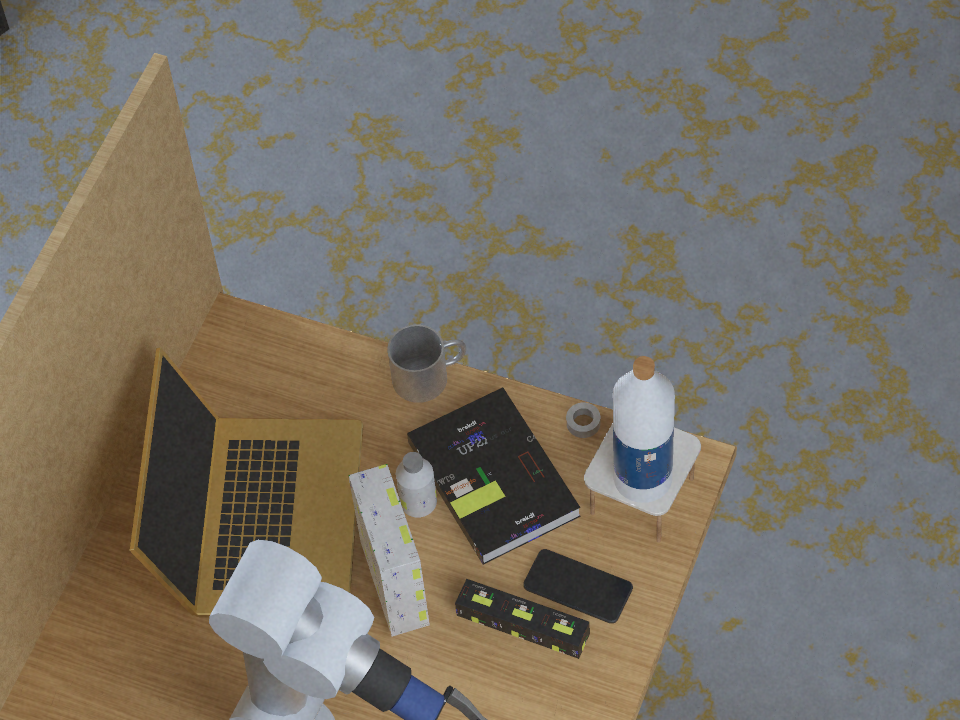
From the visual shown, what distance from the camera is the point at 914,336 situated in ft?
15.75

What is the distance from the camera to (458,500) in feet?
12.75

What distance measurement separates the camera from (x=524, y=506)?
3874mm

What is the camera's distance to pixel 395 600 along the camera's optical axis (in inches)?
146.01

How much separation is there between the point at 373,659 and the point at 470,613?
0.47 m

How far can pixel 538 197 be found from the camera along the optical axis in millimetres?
5019

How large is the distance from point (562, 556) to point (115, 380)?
723 mm

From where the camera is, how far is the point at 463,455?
3.93 m

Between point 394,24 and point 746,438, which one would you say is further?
point 394,24

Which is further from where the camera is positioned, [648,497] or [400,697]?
[648,497]

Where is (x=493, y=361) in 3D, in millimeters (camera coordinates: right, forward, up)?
(26, 4818, -3)

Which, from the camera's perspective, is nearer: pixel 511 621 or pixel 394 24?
pixel 511 621

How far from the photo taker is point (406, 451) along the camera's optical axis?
3971mm

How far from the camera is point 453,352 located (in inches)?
190.28

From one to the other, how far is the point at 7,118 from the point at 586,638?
2026mm

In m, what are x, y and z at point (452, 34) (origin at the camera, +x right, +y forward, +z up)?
(-0.057, 5.255, 0.671)

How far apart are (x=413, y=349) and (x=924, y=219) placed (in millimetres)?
1349
